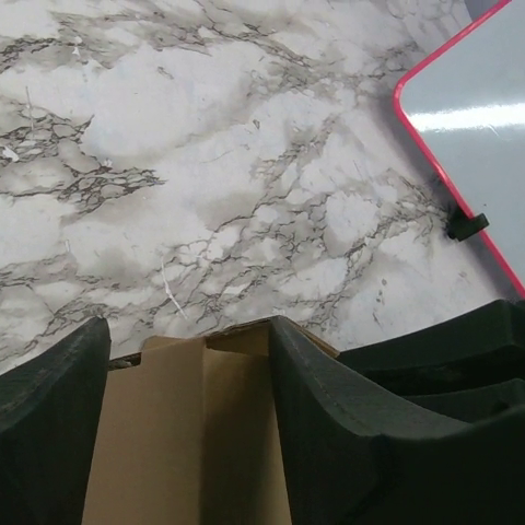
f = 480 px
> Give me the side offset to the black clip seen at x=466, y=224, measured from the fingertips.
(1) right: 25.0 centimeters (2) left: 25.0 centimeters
1
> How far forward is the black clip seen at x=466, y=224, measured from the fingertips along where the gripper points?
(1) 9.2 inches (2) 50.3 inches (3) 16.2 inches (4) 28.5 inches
1
